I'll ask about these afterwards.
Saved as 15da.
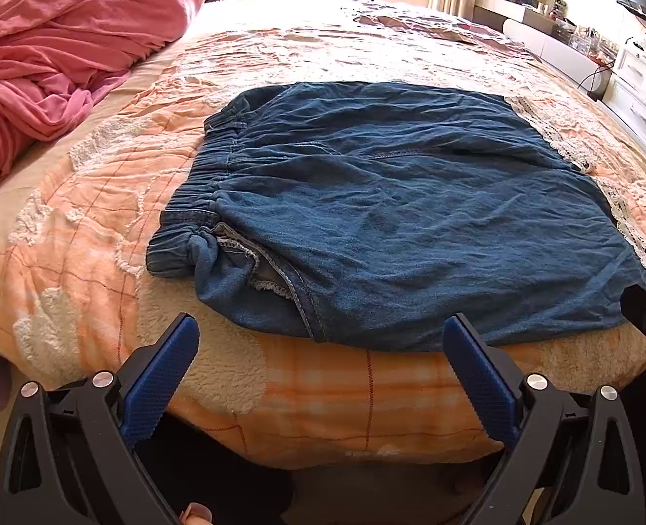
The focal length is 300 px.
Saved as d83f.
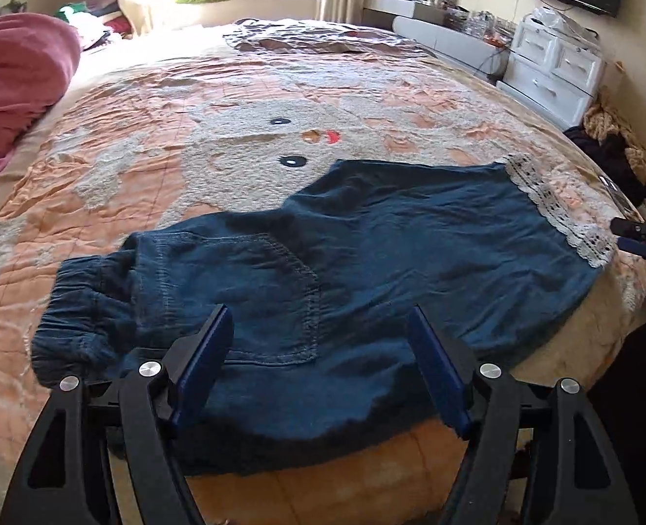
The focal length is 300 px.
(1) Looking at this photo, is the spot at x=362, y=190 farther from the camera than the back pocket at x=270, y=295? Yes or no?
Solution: yes
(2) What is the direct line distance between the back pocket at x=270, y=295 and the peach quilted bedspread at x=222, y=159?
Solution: approximately 20.7 cm
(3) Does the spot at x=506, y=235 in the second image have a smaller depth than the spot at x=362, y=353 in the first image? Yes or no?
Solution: no
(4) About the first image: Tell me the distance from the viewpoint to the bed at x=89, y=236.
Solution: approximately 19.3 cm
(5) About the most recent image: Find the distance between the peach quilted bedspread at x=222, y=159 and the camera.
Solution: approximately 31.7 cm
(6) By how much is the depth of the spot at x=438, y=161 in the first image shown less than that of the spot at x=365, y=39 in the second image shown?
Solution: 66.9 cm
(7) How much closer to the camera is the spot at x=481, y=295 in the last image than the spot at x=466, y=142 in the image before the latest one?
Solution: 5.3 cm
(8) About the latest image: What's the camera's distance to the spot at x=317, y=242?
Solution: approximately 22.2 cm
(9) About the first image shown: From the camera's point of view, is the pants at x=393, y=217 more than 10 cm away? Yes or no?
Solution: yes
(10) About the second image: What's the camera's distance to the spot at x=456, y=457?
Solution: approximately 14.7 cm
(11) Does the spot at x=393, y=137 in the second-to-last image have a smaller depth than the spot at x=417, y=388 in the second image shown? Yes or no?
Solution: no
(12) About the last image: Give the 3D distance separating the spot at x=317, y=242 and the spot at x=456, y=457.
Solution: approximately 18.0 cm
